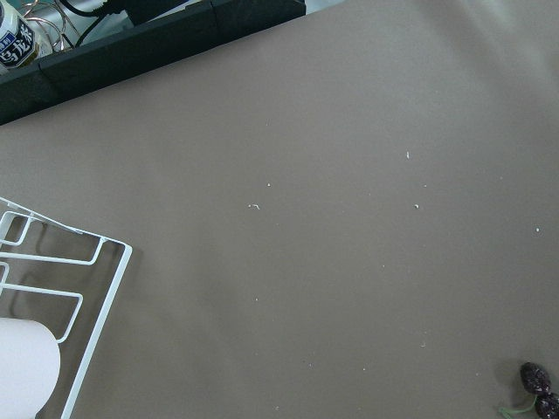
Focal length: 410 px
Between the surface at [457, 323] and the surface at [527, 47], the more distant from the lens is the surface at [527, 47].
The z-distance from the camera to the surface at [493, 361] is 36.3 centimetres.
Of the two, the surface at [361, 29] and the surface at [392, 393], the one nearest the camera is the surface at [392, 393].
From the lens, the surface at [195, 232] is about 40.4 centimetres away.
